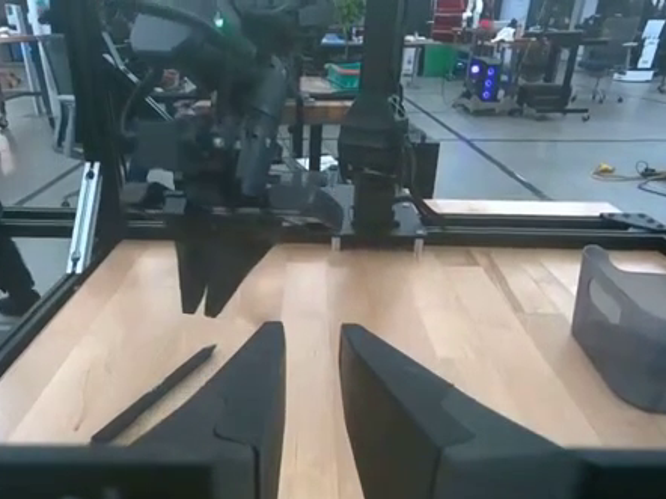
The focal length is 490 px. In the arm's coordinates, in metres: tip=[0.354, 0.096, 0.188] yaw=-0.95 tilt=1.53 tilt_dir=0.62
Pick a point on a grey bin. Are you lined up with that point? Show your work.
Grey bin: pixel (660, 324)
Where the gripper would land if it went straight down: below the image
Gap right in the image: about 0.259 m
Gap up in the image: about 0.203 m
Image right, in the arm's axes = (cos(yaw), sin(yaw)) = (cos(-0.95), sin(-0.95)) = (0.582, -0.813)
Image up, in the arm's axes = (-sin(yaw), cos(yaw)) = (0.813, 0.582)
Move = gap right * image right + gap up * image up = 0.259 * (0.582, -0.813) + 0.203 * (0.813, 0.582) = (0.316, -0.092) m
New position = tip + move = (0.354, 0.096) + (0.316, -0.092) = (0.670, 0.004) m
Length of the move = sqrt(0.316^2 + (-0.092)^2) = 0.329 m
Lined up (within 0.02 m)? 0.329 >= 0.02, so no
